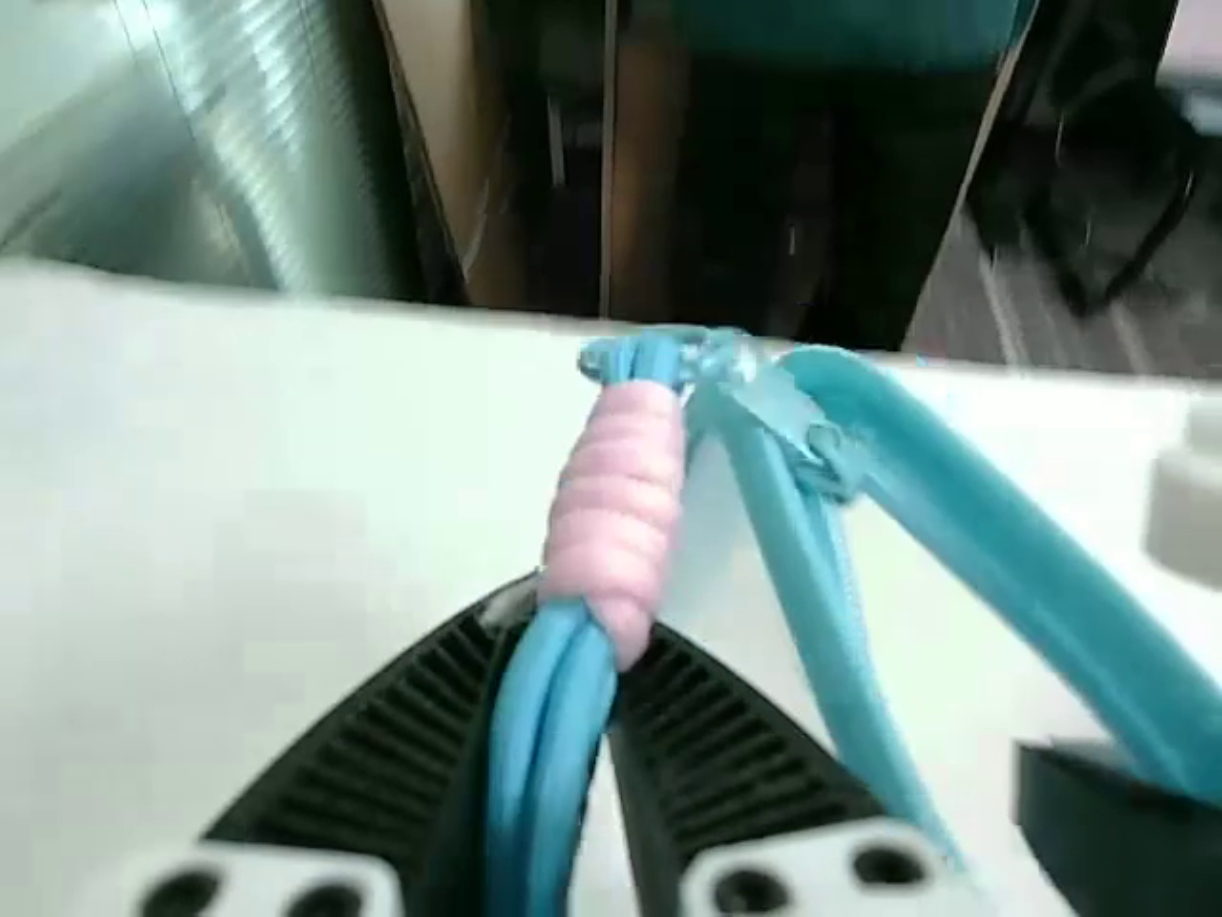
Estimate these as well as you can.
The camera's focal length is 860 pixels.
1. More than 3 centimetres wide: is that true of the pink wrap @ (x=615, y=501)?
no
2. distance camera the pink wrap @ (x=615, y=501)
(in cm)
12.0 centimetres
